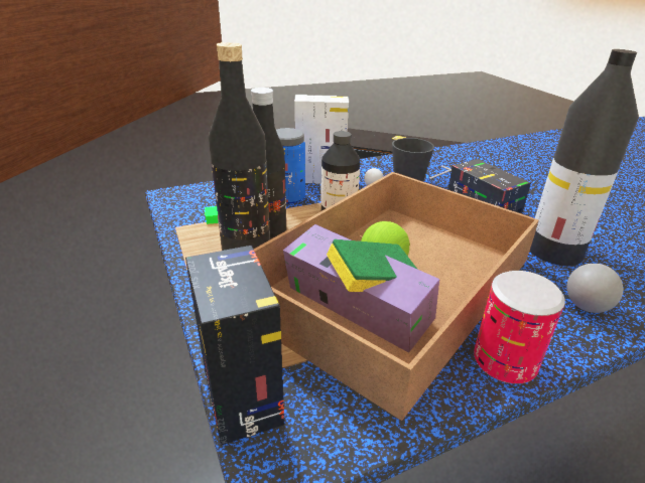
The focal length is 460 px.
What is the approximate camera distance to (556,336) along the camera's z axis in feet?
1.882

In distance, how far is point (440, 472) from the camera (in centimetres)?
135.7

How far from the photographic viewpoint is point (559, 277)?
0.682 m

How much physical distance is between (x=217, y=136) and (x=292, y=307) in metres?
0.253

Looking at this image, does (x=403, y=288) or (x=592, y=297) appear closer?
(x=403, y=288)

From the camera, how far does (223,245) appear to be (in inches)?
27.45

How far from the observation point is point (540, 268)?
27.62 inches

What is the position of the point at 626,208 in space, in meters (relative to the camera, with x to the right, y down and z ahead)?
(0.598, -0.065, 0.878)

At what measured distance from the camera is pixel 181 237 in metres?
0.752

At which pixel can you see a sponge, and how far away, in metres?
(365,263), 0.539 metres

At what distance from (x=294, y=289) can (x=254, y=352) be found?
0.805 feet

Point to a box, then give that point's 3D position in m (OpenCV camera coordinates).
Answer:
(489,185), at (0.296, -0.099, 0.801)

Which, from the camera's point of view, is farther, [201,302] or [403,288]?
[403,288]

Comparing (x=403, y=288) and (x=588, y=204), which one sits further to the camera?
(x=588, y=204)

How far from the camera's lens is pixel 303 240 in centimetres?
60.8

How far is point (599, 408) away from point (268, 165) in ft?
4.998

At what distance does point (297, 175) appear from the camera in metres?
0.835

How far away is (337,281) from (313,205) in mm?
325

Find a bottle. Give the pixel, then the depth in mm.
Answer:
(339,170), 767 mm

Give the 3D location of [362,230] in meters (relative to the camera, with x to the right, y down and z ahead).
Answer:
(0.068, -0.018, 0.777)
